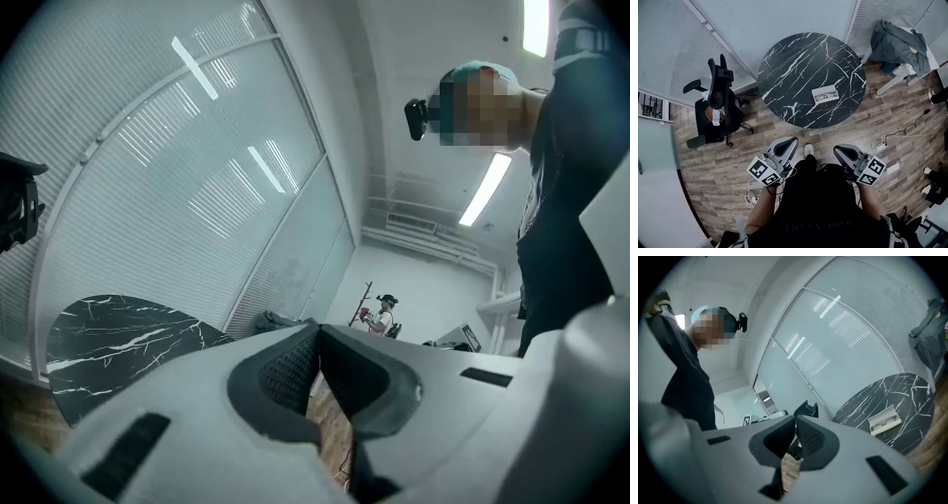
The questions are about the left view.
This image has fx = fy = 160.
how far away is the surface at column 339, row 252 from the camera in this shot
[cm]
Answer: roughly 234.7 cm
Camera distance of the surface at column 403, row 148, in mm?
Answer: roughly 1820 mm
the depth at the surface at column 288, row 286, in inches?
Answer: roughly 59.4 in
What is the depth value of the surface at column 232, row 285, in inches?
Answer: roughly 38.1 in
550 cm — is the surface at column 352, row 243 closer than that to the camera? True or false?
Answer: true
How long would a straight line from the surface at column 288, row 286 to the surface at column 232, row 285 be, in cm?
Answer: roughly 62.5 cm
